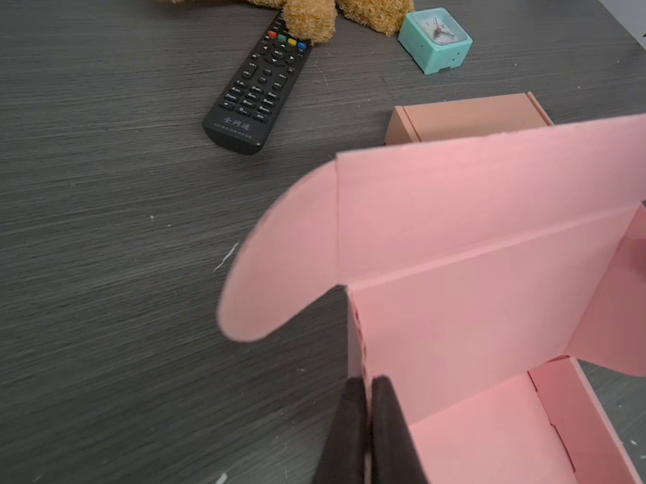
- What's the camera depth reading for the spot at pixel column 152, row 36, in millimetres? Format: JSON
- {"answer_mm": 300}
- What's the distance from my viewpoint to the spot at pixel column 212, row 236, in millimetres? Format: JSON
- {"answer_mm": 232}
- Give the depth of the spot at pixel column 293, row 25 relative to the camera. (in millimetres) Format: JSON
- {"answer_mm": 281}
- Please determine whether the spot at pixel column 489, row 29 is closer to the camera than the spot at pixel column 315, row 386. Format: JSON
- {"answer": false}
- How far is the spot at pixel column 25, row 36 from me, looking through this camera, in millimetres? Format: JSON
- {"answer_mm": 283}
